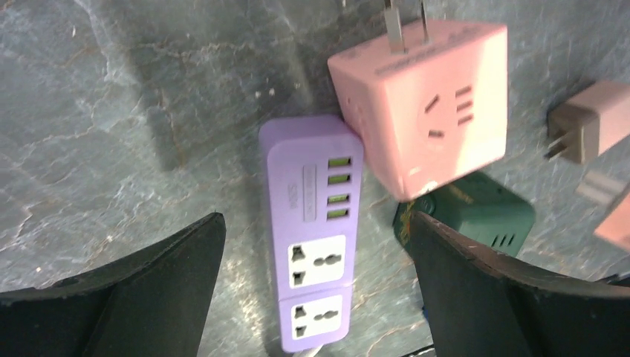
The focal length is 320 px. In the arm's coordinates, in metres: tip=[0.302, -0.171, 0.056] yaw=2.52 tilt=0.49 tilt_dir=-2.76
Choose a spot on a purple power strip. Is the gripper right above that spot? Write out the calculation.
Purple power strip: pixel (311, 146)
Where the gripper would land: (306, 199)
Gap right in the image ≈ 0.003 m
Gap up in the image ≈ 0.028 m
Image right, in the arm's axes = (cos(yaw), sin(yaw)) = (cos(2.52), sin(2.52)) = (-0.813, 0.582)
Image up, in the arm's axes = (-sin(yaw), cos(yaw)) = (-0.582, -0.813)
Move = gap right × image right + gap up × image up = 0.003 × (-0.813, 0.582) + 0.028 × (-0.582, -0.813) = (-0.019, -0.021) m
Goal = tip + move = (0.302, -0.171) + (-0.019, -0.021) = (0.283, -0.192) m
Length of the move = √((-0.019)² + (-0.021)²) = 0.028 m
Lined up (within 0.02 m)? 0.028 ≥ 0.02, so no
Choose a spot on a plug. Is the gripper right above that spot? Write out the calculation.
Plug: pixel (589, 120)
Where the gripper would land: (306, 199)
Gap right in the image ≈ 0.189 m
Gap up in the image ≈ 0.023 m
Image right, in the arm's axes = (cos(yaw), sin(yaw)) = (cos(2.52), sin(2.52)) = (-0.813, 0.582)
Image up, in the arm's axes = (-sin(yaw), cos(yaw)) = (-0.582, -0.813)
Move = gap right × image right + gap up × image up = 0.189 × (-0.813, 0.582) + 0.023 × (-0.582, -0.813) = (-0.167, 0.091) m
Goal = tip + move = (0.302, -0.171) + (-0.167, 0.091) = (0.135, -0.080) m
Length of the move = √((-0.167)² + 0.091²) = 0.190 m
Lined up (within 0.02 m)? 0.190 ≥ 0.02, so no
